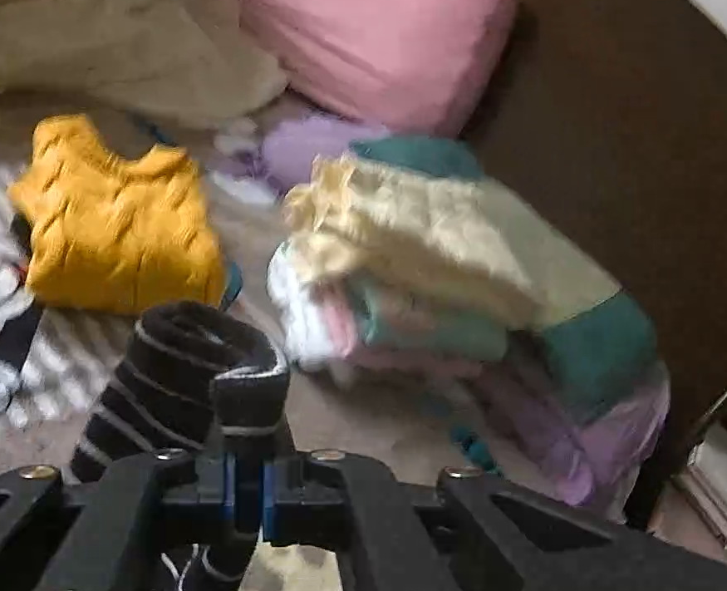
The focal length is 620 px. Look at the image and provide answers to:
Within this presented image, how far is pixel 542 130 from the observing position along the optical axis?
0.95 meters

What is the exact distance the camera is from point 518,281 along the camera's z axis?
60.8 cm

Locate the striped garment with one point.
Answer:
[179,389]

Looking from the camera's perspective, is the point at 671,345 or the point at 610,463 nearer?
the point at 610,463

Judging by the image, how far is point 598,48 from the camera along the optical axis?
2.978ft

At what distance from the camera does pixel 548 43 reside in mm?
936

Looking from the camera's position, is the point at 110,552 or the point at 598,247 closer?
the point at 110,552

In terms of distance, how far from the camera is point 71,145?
19.22 inches

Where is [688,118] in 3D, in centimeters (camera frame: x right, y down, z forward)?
(52.9, -27.1, 86.3)

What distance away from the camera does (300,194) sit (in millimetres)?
558

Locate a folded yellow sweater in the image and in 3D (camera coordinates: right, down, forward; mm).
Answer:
[121, 231], at (-187, -50, 454)

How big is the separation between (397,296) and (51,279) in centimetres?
29.0

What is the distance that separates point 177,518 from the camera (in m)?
0.09

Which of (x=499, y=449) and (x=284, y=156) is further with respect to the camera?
(x=284, y=156)

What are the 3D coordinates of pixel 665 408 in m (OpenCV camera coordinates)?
(0.409, 0.148, 0.752)

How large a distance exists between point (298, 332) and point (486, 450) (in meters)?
0.23

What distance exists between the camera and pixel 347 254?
1.735ft

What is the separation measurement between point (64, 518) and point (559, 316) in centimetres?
68.7
